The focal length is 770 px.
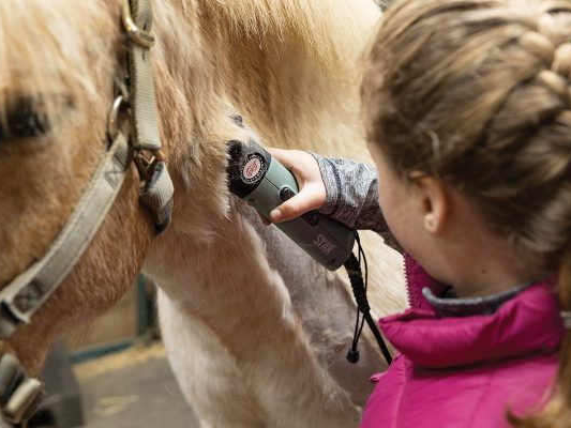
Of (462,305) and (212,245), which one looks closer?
(462,305)

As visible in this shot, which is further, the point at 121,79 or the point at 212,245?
the point at 212,245

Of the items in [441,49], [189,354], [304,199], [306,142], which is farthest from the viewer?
[189,354]

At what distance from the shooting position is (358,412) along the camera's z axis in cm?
120

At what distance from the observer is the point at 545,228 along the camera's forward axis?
66cm

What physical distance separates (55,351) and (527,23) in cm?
239

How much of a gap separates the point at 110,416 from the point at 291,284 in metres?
1.78

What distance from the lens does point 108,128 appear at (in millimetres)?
762

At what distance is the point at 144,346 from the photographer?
10.3ft

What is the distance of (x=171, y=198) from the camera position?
0.85m

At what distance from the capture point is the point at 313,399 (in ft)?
3.86

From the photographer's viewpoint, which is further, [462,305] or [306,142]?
[306,142]

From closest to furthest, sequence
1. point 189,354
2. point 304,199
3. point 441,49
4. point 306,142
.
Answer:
point 441,49, point 304,199, point 306,142, point 189,354

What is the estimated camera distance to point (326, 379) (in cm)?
118

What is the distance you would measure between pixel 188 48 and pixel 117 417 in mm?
2077

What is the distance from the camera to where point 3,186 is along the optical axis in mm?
698

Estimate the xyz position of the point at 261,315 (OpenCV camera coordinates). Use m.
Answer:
(-0.03, 0.15, 1.10)

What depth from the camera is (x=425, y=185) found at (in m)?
0.70

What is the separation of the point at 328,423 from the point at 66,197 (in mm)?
646

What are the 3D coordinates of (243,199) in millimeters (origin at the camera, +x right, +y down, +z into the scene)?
(-51, -18, 946)

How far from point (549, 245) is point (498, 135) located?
0.35ft

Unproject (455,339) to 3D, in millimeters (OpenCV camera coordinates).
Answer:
(156, 115, 703)

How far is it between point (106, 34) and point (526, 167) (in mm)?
414
